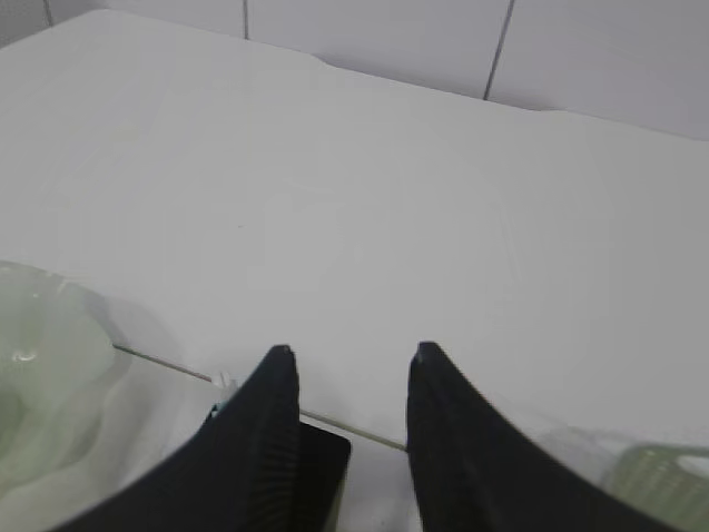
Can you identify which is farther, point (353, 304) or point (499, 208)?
point (499, 208)

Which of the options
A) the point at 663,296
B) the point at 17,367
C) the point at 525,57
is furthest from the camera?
the point at 525,57

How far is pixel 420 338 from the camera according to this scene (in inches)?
18.16

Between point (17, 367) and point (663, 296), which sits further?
point (663, 296)

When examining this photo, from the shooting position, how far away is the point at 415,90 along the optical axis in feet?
2.645

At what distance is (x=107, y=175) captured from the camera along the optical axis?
596 millimetres

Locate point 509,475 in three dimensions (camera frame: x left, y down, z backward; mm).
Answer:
(-20, 27, -71)

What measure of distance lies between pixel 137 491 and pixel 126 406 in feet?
1.187

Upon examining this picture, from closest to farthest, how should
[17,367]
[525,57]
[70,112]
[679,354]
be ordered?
[17,367]
[679,354]
[70,112]
[525,57]

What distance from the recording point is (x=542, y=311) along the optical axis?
49.4 centimetres

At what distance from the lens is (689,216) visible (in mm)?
616

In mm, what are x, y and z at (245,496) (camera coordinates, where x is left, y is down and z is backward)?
(13, 28, -67)

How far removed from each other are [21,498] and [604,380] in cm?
41.9

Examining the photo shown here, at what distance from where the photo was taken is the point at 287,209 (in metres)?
0.575

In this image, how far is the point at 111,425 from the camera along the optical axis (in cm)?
38.5

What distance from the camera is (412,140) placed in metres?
0.697

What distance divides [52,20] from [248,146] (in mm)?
658

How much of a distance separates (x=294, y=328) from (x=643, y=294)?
329 millimetres

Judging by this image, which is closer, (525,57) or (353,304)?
(353,304)

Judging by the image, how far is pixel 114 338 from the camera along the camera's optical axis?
0.439 meters

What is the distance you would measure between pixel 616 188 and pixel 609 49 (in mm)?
212

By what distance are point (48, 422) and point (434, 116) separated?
23.02 inches

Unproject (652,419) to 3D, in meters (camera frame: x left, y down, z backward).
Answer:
(-0.225, 0.115, -0.419)
